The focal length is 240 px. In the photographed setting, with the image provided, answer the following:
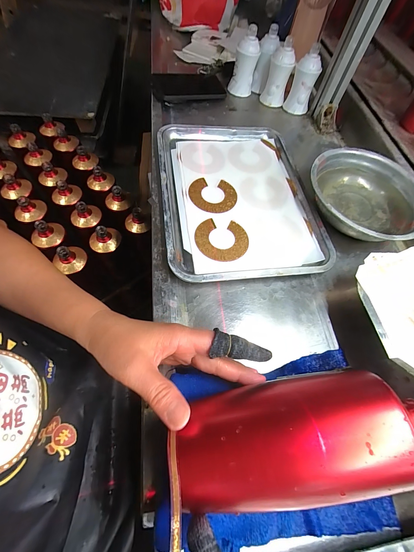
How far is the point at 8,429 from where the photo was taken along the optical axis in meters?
0.190

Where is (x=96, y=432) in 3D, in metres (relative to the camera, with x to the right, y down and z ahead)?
(-0.122, 0.173, 0.268)

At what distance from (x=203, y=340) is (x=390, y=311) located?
25.9 cm

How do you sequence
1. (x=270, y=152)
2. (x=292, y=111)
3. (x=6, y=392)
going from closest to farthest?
1. (x=6, y=392)
2. (x=270, y=152)
3. (x=292, y=111)

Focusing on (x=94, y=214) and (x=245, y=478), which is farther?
(x=94, y=214)

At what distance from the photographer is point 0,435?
18.3 centimetres

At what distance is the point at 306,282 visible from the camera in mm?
371

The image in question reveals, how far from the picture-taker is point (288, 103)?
0.586m

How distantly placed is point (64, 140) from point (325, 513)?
3.320ft

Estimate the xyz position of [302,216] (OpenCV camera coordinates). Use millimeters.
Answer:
(168, -104, 427)

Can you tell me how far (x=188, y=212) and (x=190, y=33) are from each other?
70.7 cm

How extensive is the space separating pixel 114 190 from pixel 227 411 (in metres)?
0.624

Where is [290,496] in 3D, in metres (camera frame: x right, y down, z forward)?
(0.058, 0.153, 0.168)

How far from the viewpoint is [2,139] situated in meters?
1.283

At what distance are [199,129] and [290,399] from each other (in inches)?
19.61

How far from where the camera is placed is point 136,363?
187mm

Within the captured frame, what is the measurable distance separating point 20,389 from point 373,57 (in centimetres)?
112.6

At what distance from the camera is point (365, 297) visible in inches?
11.89

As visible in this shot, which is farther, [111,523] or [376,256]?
[376,256]

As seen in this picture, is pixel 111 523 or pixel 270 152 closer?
pixel 111 523

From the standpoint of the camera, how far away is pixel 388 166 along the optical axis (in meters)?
0.452

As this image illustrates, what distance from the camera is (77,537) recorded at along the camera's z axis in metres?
0.233

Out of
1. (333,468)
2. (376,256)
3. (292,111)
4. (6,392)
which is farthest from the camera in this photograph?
(292,111)
